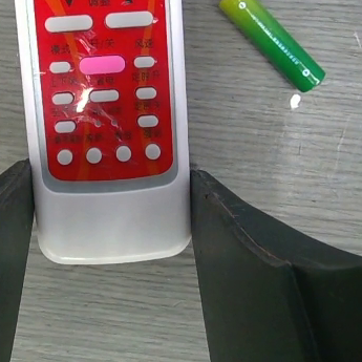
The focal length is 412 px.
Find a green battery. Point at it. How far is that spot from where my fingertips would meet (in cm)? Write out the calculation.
Where the fingertips would meet: at (112, 178), depth ≈ 14.9 cm
Green battery: at (272, 38), depth ≈ 13.5 cm
Ahead = object depth - fingertip depth = 13.5 - 14.9 = -1.4 cm
Right of the fingertips ≈ 5.3 cm
Down from the fingertips ≈ -4.8 cm
Distance = sqrt(ahead^2 + right^2 + down^2) = sqrt((-1.4)^2 + 5.3^2 + (-4.8)^2) = 7.3 cm
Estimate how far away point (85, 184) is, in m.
0.134
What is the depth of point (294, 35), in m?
0.143
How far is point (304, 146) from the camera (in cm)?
14.8
